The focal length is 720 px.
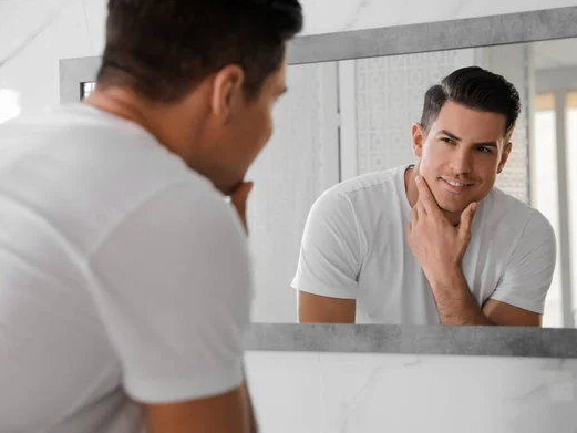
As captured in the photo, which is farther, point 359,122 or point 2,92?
point 2,92

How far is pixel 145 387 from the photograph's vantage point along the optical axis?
0.54 metres

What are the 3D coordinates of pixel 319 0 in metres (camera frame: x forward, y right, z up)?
(1.36, 0.06, 0.41)

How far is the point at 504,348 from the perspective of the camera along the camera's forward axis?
1.19m

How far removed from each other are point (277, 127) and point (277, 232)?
0.64 ft

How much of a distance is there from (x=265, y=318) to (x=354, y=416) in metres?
0.24

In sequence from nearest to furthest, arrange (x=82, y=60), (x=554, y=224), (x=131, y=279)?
(x=131, y=279), (x=554, y=224), (x=82, y=60)

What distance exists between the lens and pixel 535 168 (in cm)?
119

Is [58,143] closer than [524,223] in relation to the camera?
Yes

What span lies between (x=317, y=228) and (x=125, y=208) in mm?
807

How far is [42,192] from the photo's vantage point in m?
0.54

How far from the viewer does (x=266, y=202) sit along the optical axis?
1349 mm

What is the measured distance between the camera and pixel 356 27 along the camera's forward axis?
1.33 meters

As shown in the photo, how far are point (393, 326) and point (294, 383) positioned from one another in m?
0.23

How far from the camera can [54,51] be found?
1.52 metres

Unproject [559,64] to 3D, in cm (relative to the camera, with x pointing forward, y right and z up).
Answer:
(118, 45, 25)

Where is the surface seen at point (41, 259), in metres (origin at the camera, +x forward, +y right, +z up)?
(0.52, -0.18, -0.03)

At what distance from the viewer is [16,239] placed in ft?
1.74

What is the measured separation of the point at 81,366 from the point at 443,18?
0.95 metres

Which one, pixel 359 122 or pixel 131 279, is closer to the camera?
pixel 131 279

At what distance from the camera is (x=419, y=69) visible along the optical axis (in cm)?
126

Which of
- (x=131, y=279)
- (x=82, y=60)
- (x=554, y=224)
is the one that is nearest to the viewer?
(x=131, y=279)

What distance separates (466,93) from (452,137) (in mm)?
78
